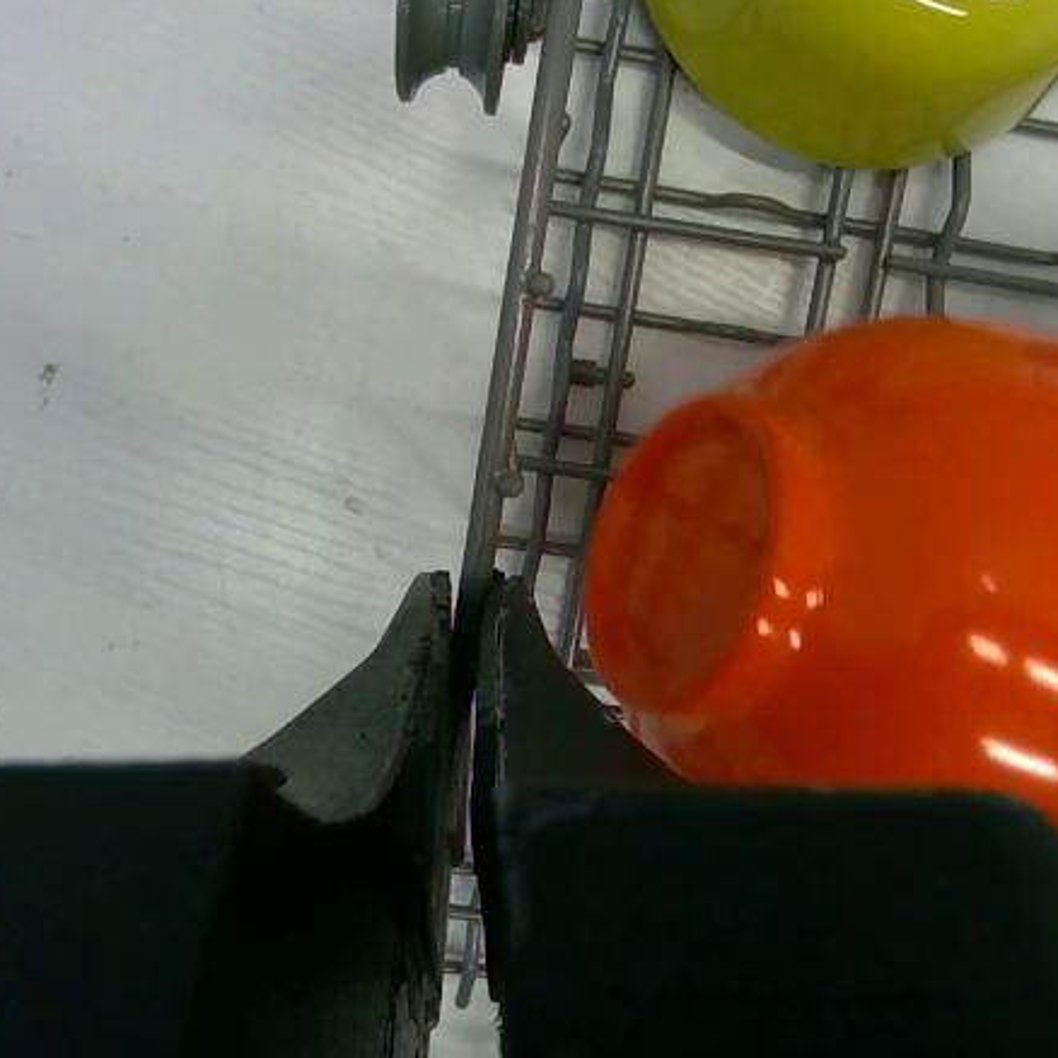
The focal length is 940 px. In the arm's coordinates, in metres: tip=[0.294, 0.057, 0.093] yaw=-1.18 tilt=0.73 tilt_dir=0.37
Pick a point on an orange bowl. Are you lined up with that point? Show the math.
Orange bowl: pixel (950, 551)
Going straight down, the gripper lands at: (477, 548)
Gap right in the image ≈ 0.060 m
Gap up in the image ≈ 0.021 m
Image right, in the arm's axes = (cos(yaw), sin(yaw)) = (cos(-1.18), sin(-1.18)) = (0.381, -0.925)
Image up, in the arm's axes = (-sin(yaw), cos(yaw)) = (0.925, 0.381)
Move = gap right × image right + gap up × image up = 0.060 × (0.381, -0.925) + 0.021 × (0.925, 0.381) = (0.042, -0.047) m
Target = tip + move = (0.294, 0.057) + (0.042, -0.047) = (0.336, 0.010) m
Distance to move = √(0.042² + (-0.047)²) = 0.063 m
Lined up (within 0.02 m)? 0.063 ≥ 0.02, so no
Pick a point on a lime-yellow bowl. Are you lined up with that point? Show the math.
Lime-yellow bowl: pixel (880, 32)
Going straight down, the gripper lands at: (477, 548)
Gap right in the image ≈ 0.070 m
Gap up in the image ≈ 0.101 m
Image right, in the arm's axes = (cos(yaw), sin(yaw)) = (cos(-1.18), sin(-1.18)) = (0.381, -0.925)
Image up, in the arm's axes = (-sin(yaw), cos(yaw)) = (0.925, 0.381)
Move = gap right × image right + gap up × image up = 0.070 × (0.381, -0.925) + 0.101 × (0.925, 0.381) = (0.120, -0.026) m
Target = tip + move = (0.294, 0.057) + (0.120, -0.026) = (0.414, 0.031) m
Distance to move = √(0.120² + (-0.026)²) = 0.123 m
Lined up (within 0.02 m)? 0.123 ≥ 0.02, so no
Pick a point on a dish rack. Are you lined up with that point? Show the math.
Dish rack: pixel (841, 247)
Going straight down, the gripper lands at: (477, 548)
Gap right in the image ≈ 0.082 m
Gap up in the image ≈ 0.071 m
Image right, in the arm's axes = (cos(yaw), sin(yaw)) = (cos(-1.18), sin(-1.18)) = (0.381, -0.925)
Image up, in the arm's axes = (-sin(yaw), cos(yaw)) = (0.925, 0.381)
Move = gap right × image right + gap up × image up = 0.082 × (0.381, -0.925) + 0.071 × (0.925, 0.381) = (0.097, -0.049) m
Target = tip + move = (0.294, 0.057) + (0.097, -0.049) = (0.391, 0.008) m
Distance to move = √(0.097² + (-0.049)²) = 0.109 m
Lined up (within 0.02 m)? 0.109 ≥ 0.02, so no
